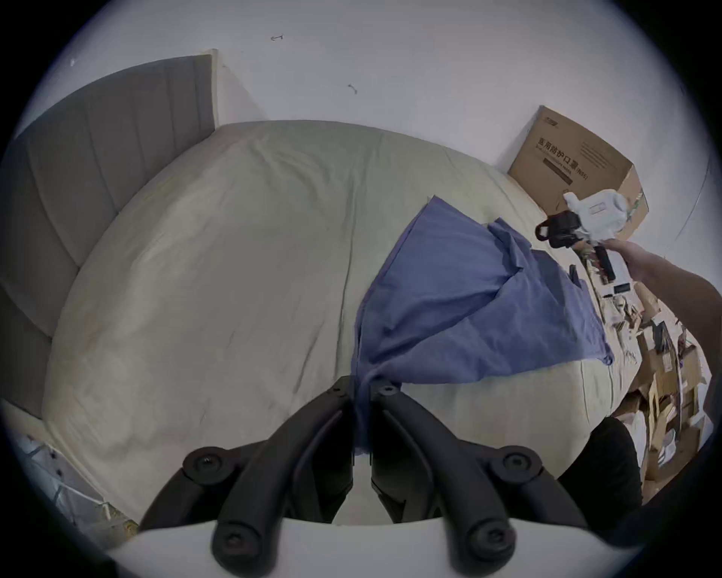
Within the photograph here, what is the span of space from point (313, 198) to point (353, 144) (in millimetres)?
351

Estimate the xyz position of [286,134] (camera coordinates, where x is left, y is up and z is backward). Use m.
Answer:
(0.239, 0.501, -0.541)

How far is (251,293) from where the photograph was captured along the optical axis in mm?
219

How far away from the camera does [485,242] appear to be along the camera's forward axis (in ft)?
1.183

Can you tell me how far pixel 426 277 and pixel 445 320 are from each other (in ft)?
0.208

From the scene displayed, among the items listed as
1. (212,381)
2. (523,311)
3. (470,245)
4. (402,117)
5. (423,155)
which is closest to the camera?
(212,381)

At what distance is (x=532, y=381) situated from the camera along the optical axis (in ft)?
0.724

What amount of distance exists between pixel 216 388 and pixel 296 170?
0.414 meters

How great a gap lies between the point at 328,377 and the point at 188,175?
0.538 metres

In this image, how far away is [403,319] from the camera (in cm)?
22.6

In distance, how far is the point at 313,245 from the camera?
27.6cm

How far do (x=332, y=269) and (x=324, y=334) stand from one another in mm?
86

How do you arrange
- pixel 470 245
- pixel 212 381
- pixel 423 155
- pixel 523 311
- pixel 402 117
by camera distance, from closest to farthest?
pixel 212 381, pixel 523 311, pixel 470 245, pixel 423 155, pixel 402 117

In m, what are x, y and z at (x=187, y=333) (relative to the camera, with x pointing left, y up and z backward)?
(0.185, -0.047, -0.175)

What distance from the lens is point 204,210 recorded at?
0.930 ft

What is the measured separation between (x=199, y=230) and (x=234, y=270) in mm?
116

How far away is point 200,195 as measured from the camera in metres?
0.305

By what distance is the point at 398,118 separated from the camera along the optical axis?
28.31 inches

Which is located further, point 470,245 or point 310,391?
point 470,245

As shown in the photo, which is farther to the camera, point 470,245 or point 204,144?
point 204,144

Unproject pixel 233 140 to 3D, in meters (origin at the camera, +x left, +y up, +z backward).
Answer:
(0.402, 0.468, -0.485)

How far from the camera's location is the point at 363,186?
39.1 cm

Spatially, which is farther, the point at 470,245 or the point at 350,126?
the point at 350,126
